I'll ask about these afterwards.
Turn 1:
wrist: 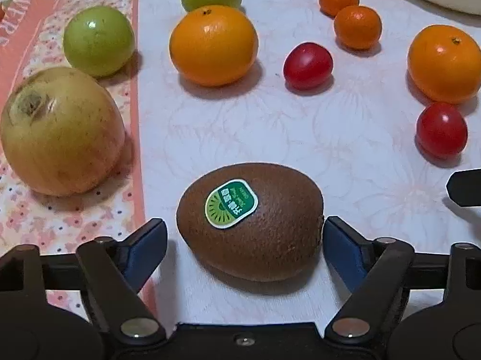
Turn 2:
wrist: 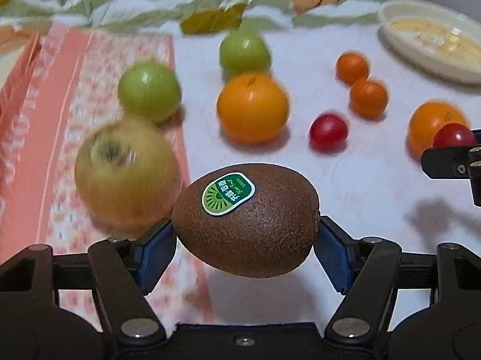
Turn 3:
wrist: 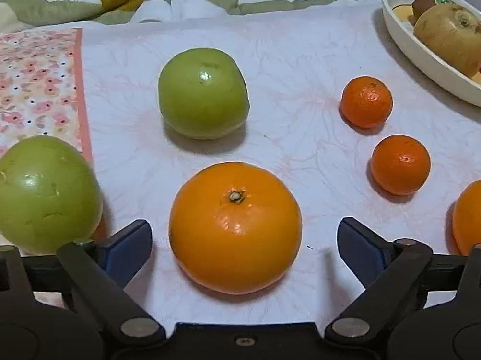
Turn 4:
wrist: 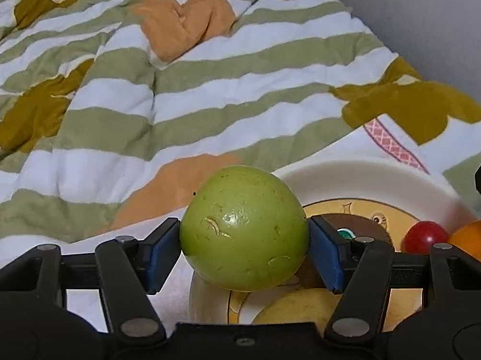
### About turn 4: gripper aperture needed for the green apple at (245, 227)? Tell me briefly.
My estimate is 5.0 centimetres.

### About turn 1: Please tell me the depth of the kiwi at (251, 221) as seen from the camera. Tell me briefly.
I'd estimate 13.1 centimetres.

